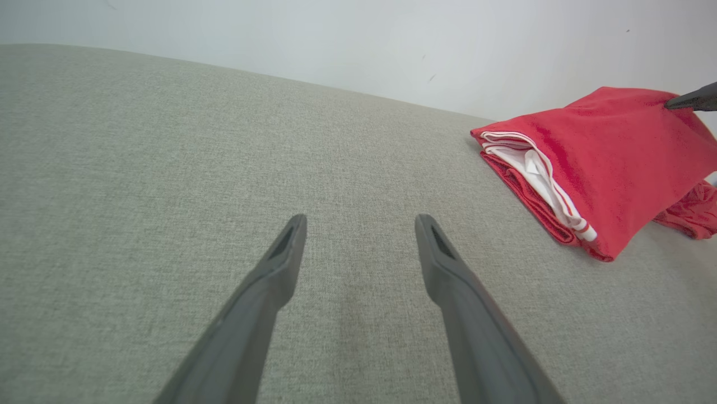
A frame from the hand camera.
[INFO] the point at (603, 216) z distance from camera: 23.1 cm
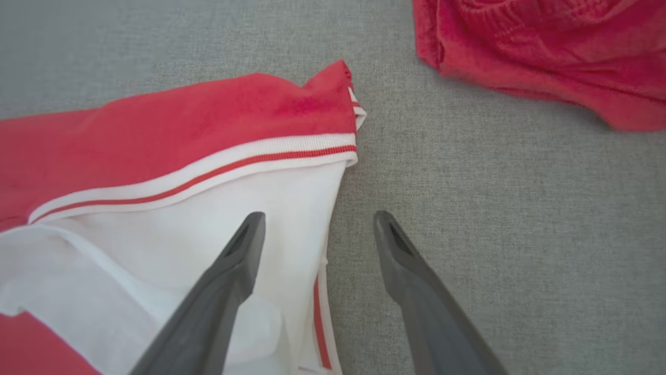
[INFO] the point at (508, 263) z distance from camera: 12.6 cm
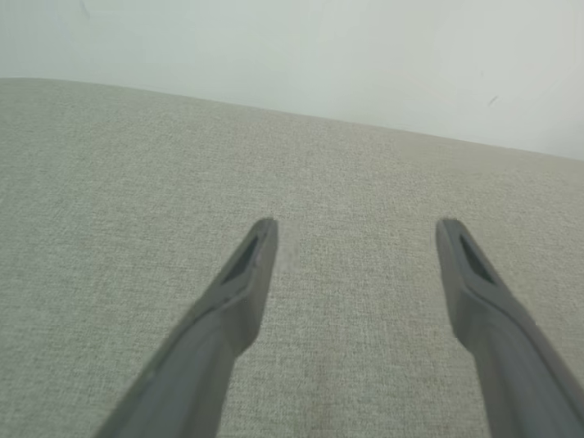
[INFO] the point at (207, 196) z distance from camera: 27.4 cm
